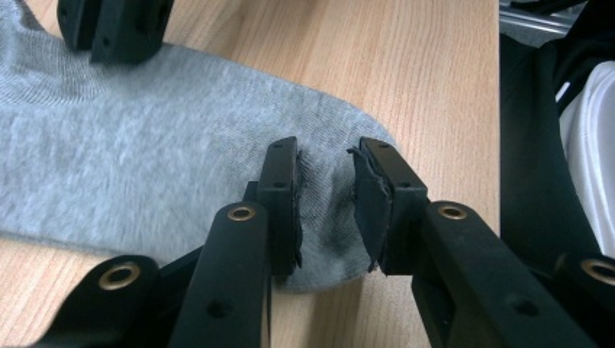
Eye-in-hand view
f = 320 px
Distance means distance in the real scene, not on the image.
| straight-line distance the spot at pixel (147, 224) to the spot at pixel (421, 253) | 7.9cm |
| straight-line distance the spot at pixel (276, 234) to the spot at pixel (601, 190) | 16.5cm |
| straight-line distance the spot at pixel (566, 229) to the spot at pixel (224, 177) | 15.9cm |
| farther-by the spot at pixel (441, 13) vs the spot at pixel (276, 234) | 7.5cm |
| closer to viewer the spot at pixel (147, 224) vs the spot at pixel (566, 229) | The spot at pixel (147, 224) |
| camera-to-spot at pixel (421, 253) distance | 7.5cm |
